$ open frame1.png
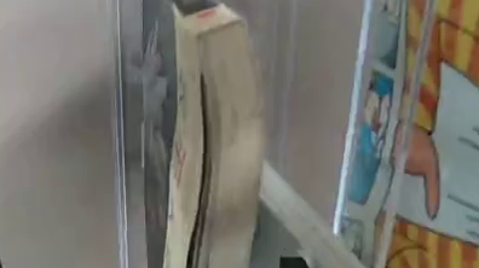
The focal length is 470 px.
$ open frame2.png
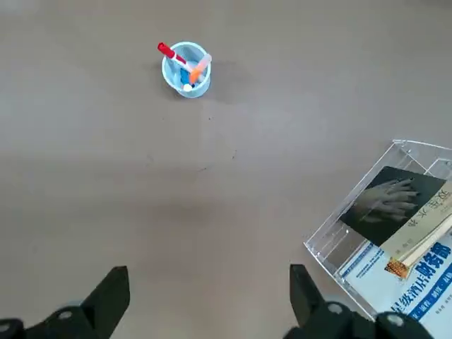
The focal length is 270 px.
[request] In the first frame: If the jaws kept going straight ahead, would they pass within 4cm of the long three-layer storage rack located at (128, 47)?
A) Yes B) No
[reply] B) No
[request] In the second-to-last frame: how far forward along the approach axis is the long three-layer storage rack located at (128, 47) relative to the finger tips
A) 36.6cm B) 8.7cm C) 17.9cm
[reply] C) 17.9cm
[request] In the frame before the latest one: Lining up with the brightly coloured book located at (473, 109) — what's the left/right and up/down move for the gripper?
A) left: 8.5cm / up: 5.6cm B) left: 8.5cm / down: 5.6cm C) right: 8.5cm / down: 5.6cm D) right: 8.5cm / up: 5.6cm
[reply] D) right: 8.5cm / up: 5.6cm
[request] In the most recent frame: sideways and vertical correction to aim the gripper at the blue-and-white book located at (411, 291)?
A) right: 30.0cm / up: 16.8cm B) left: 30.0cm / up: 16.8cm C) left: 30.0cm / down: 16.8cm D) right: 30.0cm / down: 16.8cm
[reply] D) right: 30.0cm / down: 16.8cm
